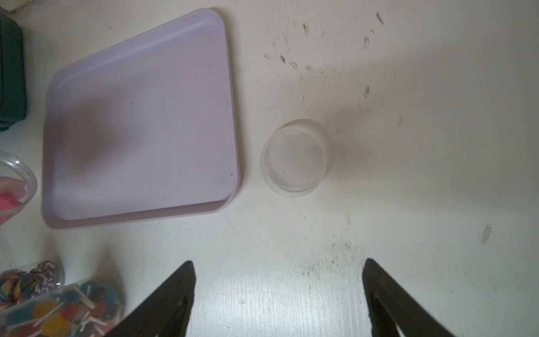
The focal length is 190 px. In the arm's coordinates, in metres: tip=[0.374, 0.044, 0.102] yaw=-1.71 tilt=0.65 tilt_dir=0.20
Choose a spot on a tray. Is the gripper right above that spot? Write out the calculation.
Tray: pixel (141, 145)
Where the gripper would land: (298, 234)
Offset right in the image ≈ -0.202 m
Offset up in the image ≈ 0.093 m
Image right, in the arm's axes = (cos(yaw), sin(yaw)) = (cos(-1.71), sin(-1.71)) = (-0.139, -0.990)
Image up, in the arm's axes = (-sin(yaw), cos(yaw)) = (0.990, -0.139)
Move = offset right × image right + offset up × image up = -0.202 × (-0.139, -0.990) + 0.093 × (0.990, -0.139) = (0.120, 0.187) m
New position = tip + move = (0.374, 0.044) + (0.120, 0.187) = (0.494, 0.231) m
Distance to move = √(0.120² + 0.187²) = 0.222 m
Lined up (within 0.02 m)? 0.222 ≥ 0.02, so no
